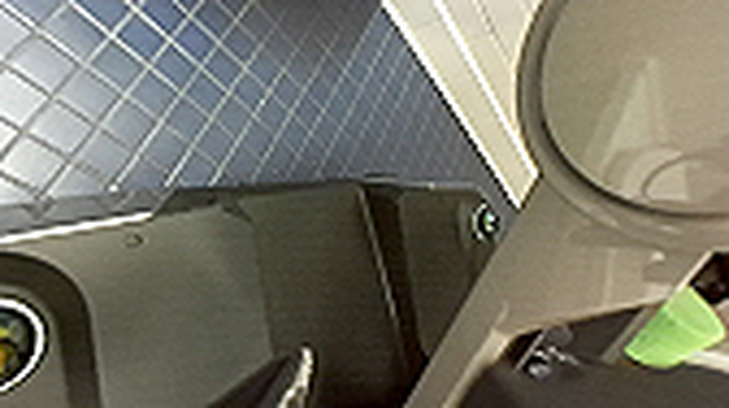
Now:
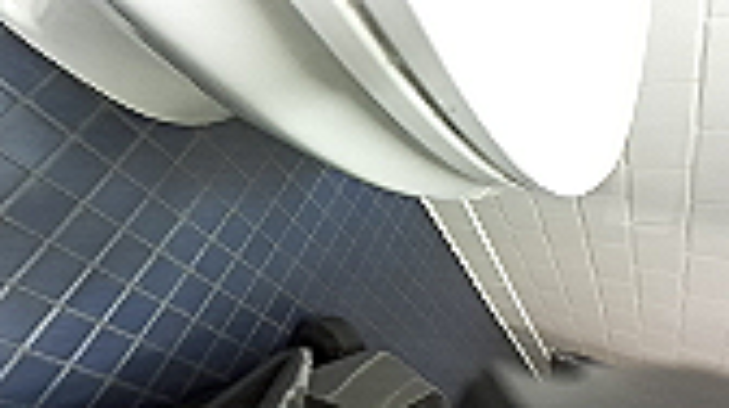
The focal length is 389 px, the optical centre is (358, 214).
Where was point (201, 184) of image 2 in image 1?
[256, 44]
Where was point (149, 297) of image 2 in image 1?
[225, 133]
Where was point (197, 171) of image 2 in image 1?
[251, 32]
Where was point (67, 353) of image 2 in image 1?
[168, 166]
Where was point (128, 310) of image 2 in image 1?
[210, 140]
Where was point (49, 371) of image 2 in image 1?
[157, 178]
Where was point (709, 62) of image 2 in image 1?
out of view
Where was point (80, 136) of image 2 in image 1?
out of view
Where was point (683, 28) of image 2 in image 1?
out of view
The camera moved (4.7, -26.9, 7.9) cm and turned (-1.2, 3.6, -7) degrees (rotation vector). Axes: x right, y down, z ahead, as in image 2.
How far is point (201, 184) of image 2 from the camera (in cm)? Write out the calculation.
Match in image 1: (256, 44)
Lens distortion: small
With the camera's turn undone = (256, 44) rotated by (1.2, -3.6, 7) degrees = (251, 18)
Shift in y = 18 - 184 = -166 px
Pixels from centre = 18 - 214 = -196 px
Depth = (focal length * move down - pixels from centre * move ahead) / shift = (389 * (-26.9) - (-196) * 7.9) / (-166) = (-10464.1 - (-1548.4)) / (-166) = -8915.7 / (-166) = 53.7 cm
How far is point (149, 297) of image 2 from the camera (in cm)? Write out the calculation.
Match in image 1: (225, 133)
Lens distortion: small
With the camera's turn undone = (225, 133) rotated by (1.2, -3.6, 7) degrees = (208, 105)
Shift in y = 105 - 297 = -192 px
Pixels from centre = 105 - 214 = -109 px
Depth = (focal length * move down - pixels from centre * move ahead) / shift = (389 * (-26.9) - (-109) * 7.9) / (-192) = (-10464.1 - (-861.1)) / (-192) = -9603 / (-192) = 50.0 cm
